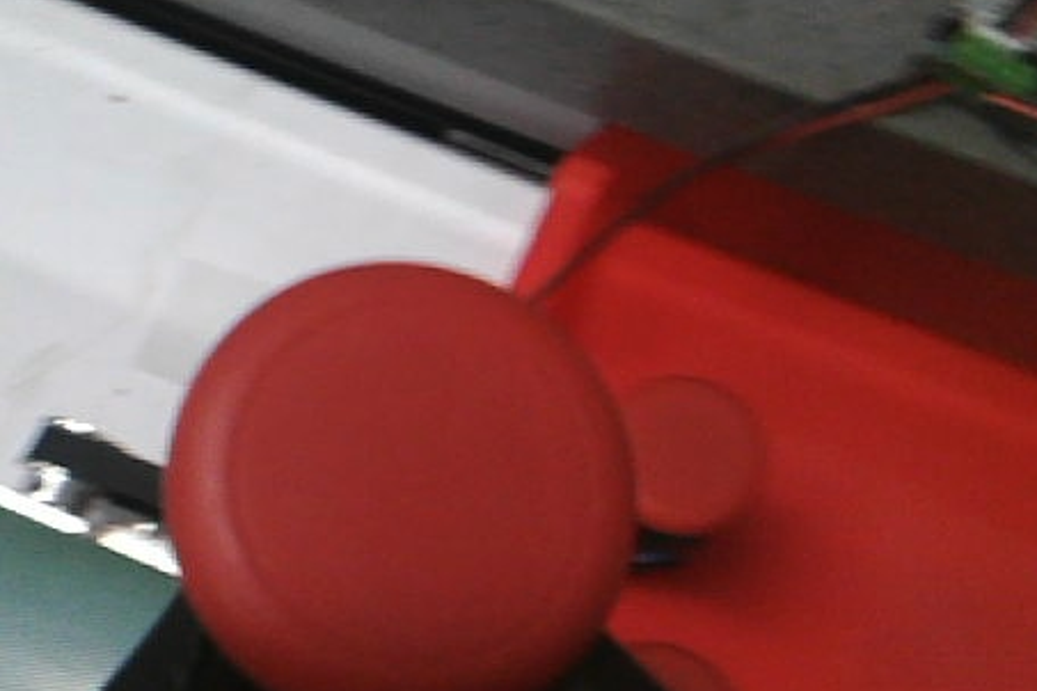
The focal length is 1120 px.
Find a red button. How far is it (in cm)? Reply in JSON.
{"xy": [401, 502], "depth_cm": 8.3}
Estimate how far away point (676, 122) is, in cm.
30.1
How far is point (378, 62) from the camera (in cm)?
35.9
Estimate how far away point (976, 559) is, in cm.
32.6
